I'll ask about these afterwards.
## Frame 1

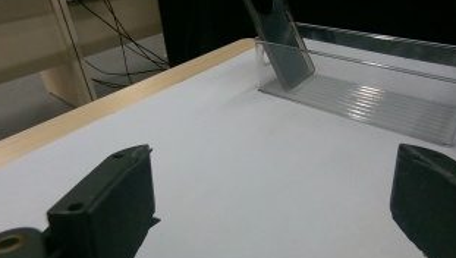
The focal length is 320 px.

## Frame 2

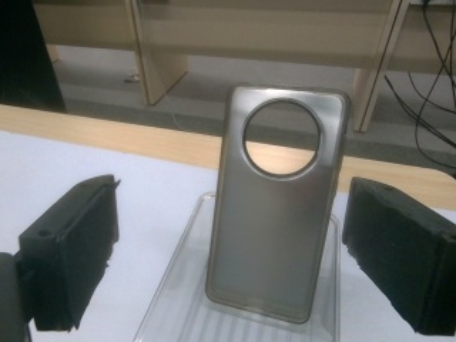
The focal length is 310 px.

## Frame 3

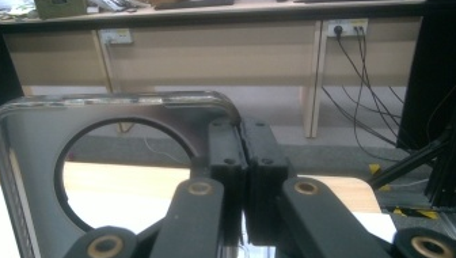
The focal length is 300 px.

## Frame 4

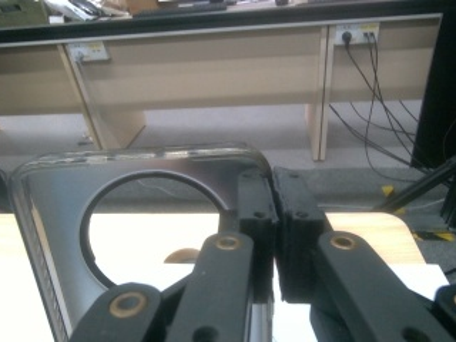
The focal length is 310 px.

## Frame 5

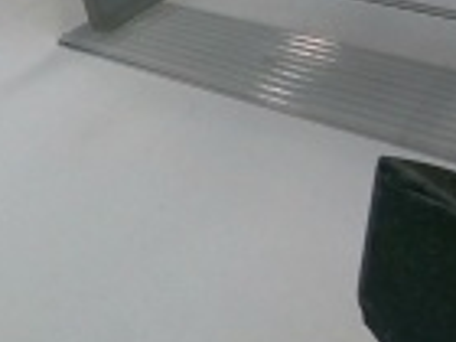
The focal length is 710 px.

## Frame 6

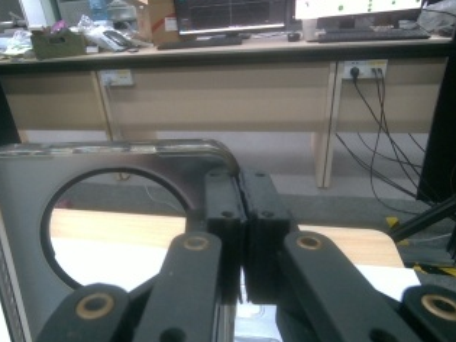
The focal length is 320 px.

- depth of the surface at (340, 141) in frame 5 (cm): 38.0
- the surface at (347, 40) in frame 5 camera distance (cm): 37.1
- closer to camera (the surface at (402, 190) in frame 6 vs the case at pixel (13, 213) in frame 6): case at pixel (13, 213) in frame 6
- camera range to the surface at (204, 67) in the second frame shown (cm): 229.4
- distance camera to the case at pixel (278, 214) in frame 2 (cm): 22.0
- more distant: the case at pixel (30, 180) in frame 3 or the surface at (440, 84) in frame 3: surface at (440, 84) in frame 3
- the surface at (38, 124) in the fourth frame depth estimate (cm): 243.2
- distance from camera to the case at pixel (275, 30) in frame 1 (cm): 42.5
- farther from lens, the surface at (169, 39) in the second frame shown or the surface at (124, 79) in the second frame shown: surface at (124, 79) in the second frame shown
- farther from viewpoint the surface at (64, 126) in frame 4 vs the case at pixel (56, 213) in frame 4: surface at (64, 126) in frame 4
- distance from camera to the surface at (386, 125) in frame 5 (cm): 38.3
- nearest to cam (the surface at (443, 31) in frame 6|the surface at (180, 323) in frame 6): surface at (180, 323) in frame 6
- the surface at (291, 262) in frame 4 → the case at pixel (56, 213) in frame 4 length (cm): 9.1
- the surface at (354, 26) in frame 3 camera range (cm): 141.8
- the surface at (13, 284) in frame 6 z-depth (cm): 13.8
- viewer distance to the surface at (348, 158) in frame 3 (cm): 159.5
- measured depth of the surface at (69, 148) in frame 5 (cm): 34.9
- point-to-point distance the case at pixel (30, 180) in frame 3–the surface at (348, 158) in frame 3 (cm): 163.4
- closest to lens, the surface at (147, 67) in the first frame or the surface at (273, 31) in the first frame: surface at (273, 31) in the first frame
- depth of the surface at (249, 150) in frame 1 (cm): 33.5
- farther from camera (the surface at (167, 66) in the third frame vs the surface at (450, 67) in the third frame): surface at (167, 66) in the third frame
